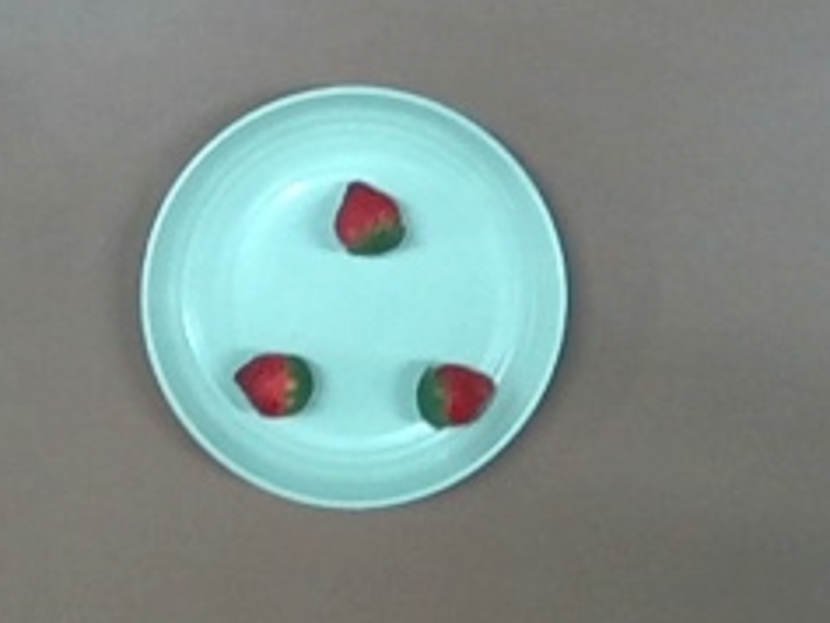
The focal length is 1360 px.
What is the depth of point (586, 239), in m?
0.65
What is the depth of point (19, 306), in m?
0.67
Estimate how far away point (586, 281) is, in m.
0.65
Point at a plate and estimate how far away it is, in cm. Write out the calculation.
Location: (218, 397)
Endpoints: (138, 299), (569, 299)
Apparent span = 569 − 138 = 431 px
Physical span ≈ 20.2 cm
Distance = focal length × physical span / apparent span = 1360 × 20.2 / 431 = 63.7 cm
